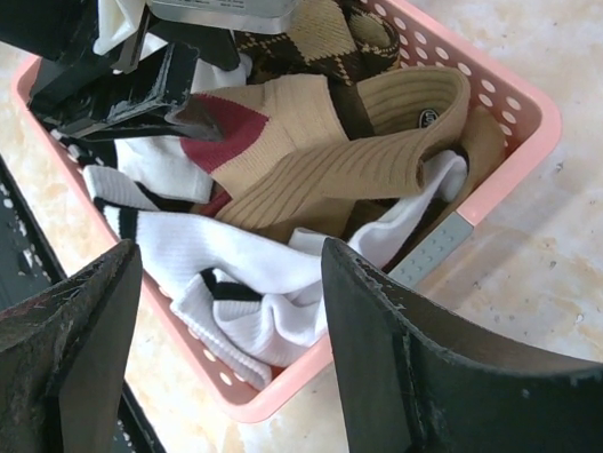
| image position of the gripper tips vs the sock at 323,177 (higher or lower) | Lower |
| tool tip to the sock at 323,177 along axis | 73 millimetres |
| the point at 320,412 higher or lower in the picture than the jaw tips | Lower |
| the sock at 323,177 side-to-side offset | Right: 42 millimetres |
